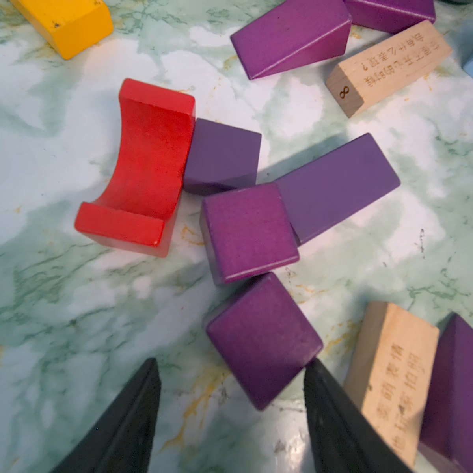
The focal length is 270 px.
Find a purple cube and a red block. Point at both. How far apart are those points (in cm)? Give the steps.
Purple cube: pixel (265, 339), depth ≈ 9.1 cm
Red block: pixel (129, 219), depth ≈ 8.9 cm
Gap across the image ≈ 6.0 cm
Depth gap = 9.1 - 8.9 = 0.2 cm
Total distance = √(gap across the image² + depth gap²) = √(6.0² + 0.2²) = 6.0 cm
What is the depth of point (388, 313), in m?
0.111
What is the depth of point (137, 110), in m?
0.103
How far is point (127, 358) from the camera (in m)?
0.104
